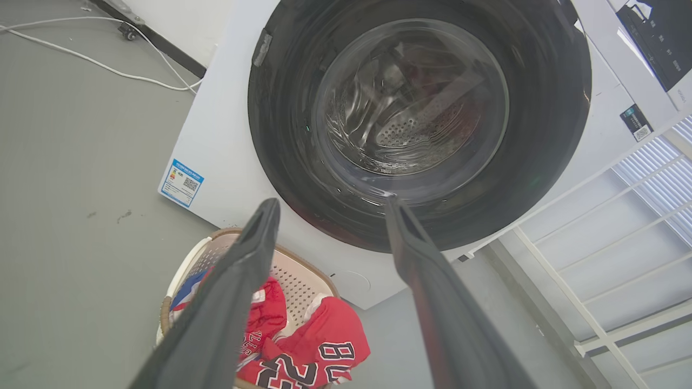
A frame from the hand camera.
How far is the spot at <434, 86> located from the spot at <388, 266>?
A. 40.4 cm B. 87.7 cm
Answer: A
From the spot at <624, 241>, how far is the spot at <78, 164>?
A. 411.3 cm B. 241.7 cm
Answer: B
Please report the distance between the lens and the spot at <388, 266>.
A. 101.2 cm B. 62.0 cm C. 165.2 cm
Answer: B
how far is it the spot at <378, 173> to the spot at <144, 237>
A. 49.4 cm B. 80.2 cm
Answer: A
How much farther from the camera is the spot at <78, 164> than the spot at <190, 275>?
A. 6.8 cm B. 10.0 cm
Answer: B
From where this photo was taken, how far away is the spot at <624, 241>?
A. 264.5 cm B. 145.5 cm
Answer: B
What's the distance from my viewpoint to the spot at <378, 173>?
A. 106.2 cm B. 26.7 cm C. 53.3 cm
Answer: C
